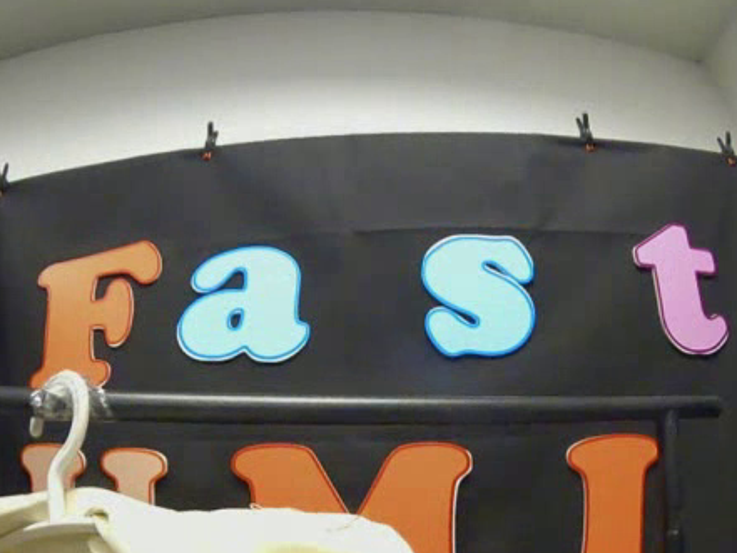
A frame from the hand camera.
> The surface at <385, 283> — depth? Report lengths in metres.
0.92 meters.
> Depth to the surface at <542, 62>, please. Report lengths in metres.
1.78 meters.
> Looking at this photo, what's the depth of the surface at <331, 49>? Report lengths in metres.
1.68 meters.
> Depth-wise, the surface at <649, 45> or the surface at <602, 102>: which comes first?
The surface at <602, 102>.
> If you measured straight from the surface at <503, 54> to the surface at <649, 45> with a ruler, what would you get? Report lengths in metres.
0.92 meters.
